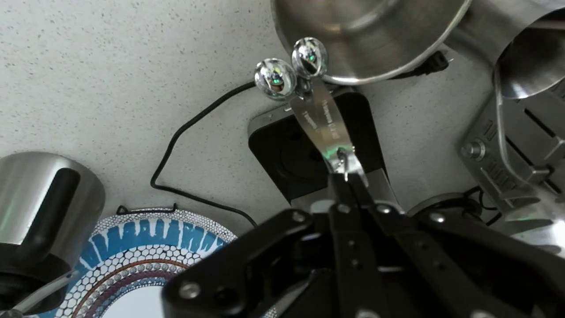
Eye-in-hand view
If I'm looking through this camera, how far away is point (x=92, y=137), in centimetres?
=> Maybe 45.3 centimetres.
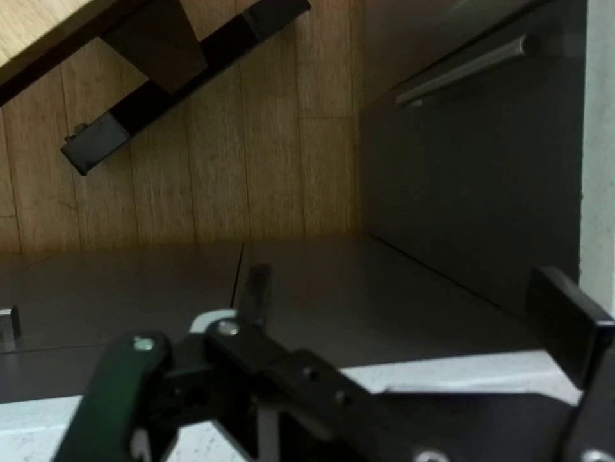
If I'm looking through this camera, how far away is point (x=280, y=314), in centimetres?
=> Maybe 51.5 centimetres.
